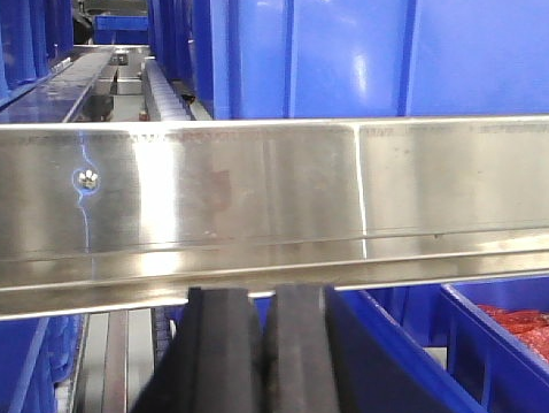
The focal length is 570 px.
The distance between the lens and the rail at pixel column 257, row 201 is 29.0 centimetres.
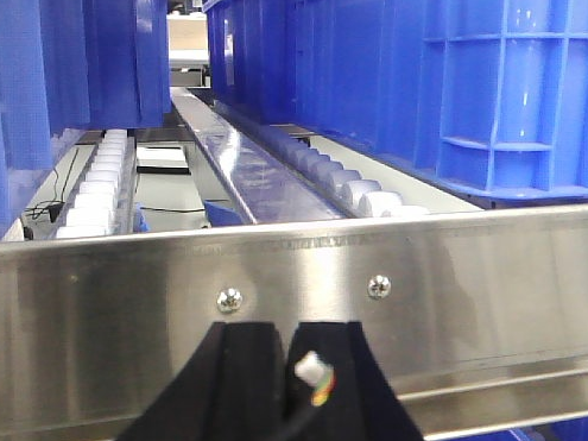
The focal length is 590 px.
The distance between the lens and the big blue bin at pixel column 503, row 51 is 29.9 centimetres.
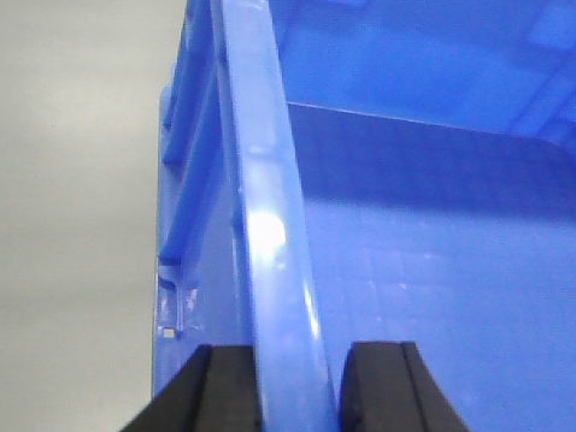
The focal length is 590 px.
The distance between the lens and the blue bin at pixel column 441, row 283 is 35.2 centimetres.
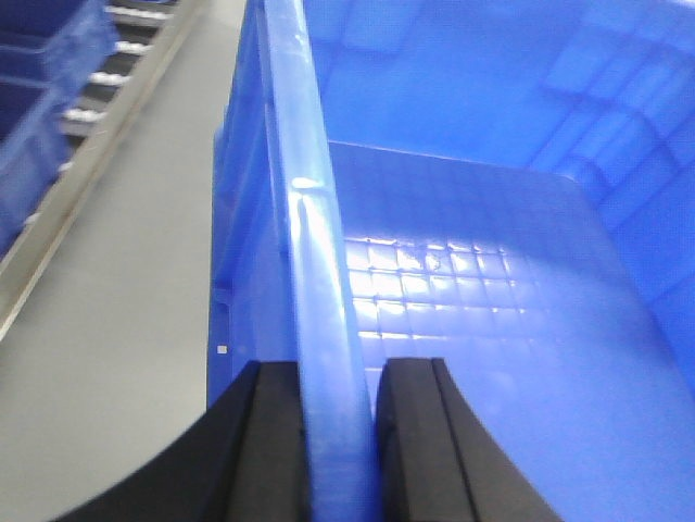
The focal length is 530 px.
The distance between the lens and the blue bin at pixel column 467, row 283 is 35.6 centimetres.
